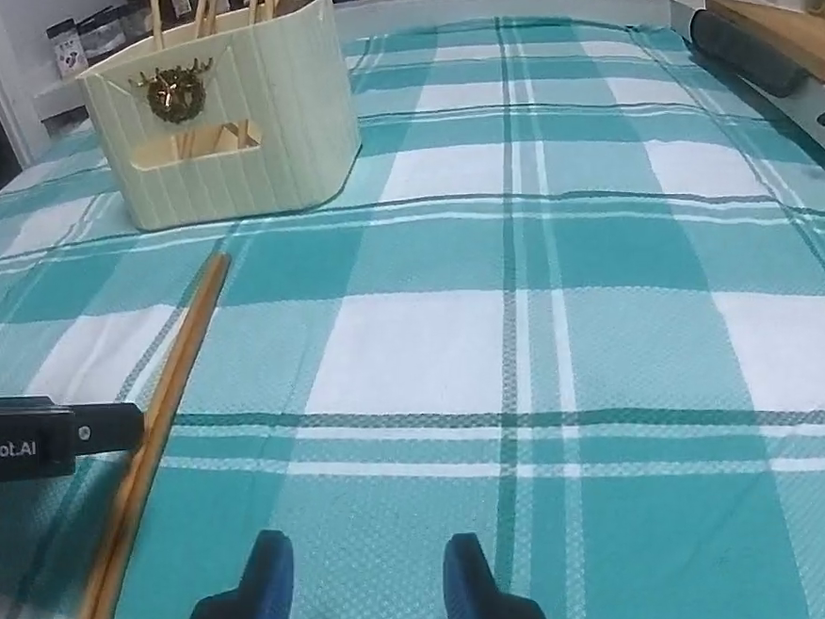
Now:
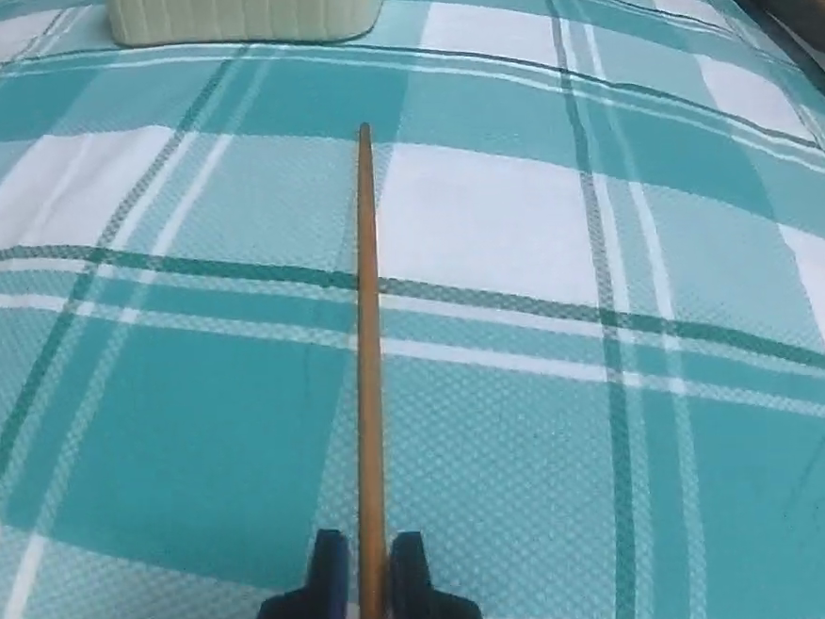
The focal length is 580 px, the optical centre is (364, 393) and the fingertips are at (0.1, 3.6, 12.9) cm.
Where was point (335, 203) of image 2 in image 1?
[290, 357]
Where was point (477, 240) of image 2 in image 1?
[398, 372]
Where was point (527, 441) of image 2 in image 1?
[419, 532]
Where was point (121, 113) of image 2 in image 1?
[138, 294]
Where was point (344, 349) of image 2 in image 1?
[282, 474]
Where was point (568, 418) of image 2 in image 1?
[458, 511]
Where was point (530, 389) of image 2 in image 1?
[427, 490]
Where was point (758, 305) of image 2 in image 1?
[672, 378]
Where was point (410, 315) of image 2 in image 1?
[335, 441]
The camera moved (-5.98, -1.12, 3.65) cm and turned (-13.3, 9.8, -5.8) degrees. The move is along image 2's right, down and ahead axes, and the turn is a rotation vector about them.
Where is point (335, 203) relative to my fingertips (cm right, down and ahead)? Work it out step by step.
Same point in image 1: (290, 357)
Lens distortion: small
Corrected for the turn = (290, 357) rotated by (13.3, -9.8, 5.8) degrees = (191, 200)
Disparity in x = 191 - 335 = -144 px
Pixels from centre = 191 - 364 = -173 px
Depth = (focal length · move right - pixels from centre · move ahead) / disparity = (580 · (-5.98) - (-173) · 3.65) / (-144) = (-3468.4 - (-631.45)) / (-144) = -2836.95 / (-144) = 19.7 cm
Right of the camera ≈ -1.0 cm
Down from the camera ≈ -6.7 cm
Offset = (right, down, depth) - fingertips = (-1.0, -6.7, 19.7) - (0.1, 3.6, 12.9) = (-1.1, -10.3, 6.8) cm
Would the fingertips close on that exact spot? no
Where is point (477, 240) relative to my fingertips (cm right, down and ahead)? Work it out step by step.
Same point in image 1: (398, 372)
Lens distortion: small
Corrected for the turn = (398, 372) rotated by (13.3, -9.8, 5.8) degrees = (307, 232)
Disparity in x = 307 - 477 = -170 px
Pixels from centre = 307 - 364 = -57 px
Depth = (focal length · move right - pixels from centre · move ahead) / disparity = (580 · (-5.98) - (-57) · 3.65) / (-170) = (-3468.4 - (-208.05)) / (-170) = -3260.35 / (-170) = 19.2 cm
Right of the camera ≈ 3.9 cm
Down from the camera ≈ -5.3 cm
Offset = (right, down, depth) - fingertips = (3.9, -5.3, 19.2) - (0.1, 3.6, 12.9) = (3.8, -8.9, 6.3) cm
Would the fingertips close on that exact spot? no
